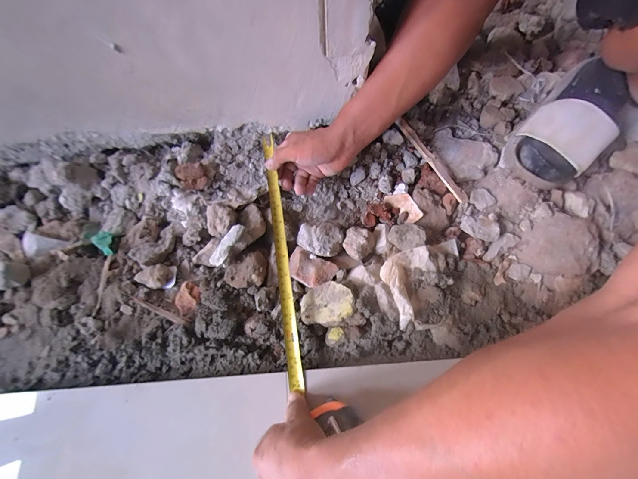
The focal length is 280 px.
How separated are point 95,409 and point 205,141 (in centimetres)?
39.6

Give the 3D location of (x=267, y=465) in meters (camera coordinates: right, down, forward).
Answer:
(-0.041, 0.182, 0.224)

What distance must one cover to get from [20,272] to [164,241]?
0.203m

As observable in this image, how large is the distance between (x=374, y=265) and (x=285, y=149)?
0.204 metres

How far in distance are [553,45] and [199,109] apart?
64.6cm

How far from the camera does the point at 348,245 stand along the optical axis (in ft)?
1.338

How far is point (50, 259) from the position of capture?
0.407 m

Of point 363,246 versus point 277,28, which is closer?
point 277,28

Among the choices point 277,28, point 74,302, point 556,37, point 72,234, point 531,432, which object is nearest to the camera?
point 531,432

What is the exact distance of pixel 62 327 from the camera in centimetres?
36.7

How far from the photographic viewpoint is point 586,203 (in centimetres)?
39.8

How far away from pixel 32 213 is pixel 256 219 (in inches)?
14.25

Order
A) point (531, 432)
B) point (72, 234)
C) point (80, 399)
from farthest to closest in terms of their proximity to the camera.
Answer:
1. point (72, 234)
2. point (80, 399)
3. point (531, 432)

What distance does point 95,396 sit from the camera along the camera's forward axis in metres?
0.332

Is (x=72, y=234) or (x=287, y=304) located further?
(x=72, y=234)

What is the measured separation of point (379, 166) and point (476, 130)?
186 millimetres

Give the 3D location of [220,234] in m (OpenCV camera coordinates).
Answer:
(-0.144, -0.007, 0.406)

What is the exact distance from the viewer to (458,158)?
0.456 m

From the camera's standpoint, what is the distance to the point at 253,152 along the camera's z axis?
1.521 ft

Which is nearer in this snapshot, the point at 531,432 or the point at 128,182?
the point at 531,432

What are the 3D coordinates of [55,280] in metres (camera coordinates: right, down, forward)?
(-0.362, 0.057, 0.382)

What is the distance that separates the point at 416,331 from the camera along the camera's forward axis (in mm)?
354

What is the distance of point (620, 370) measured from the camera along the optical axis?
0.104 m
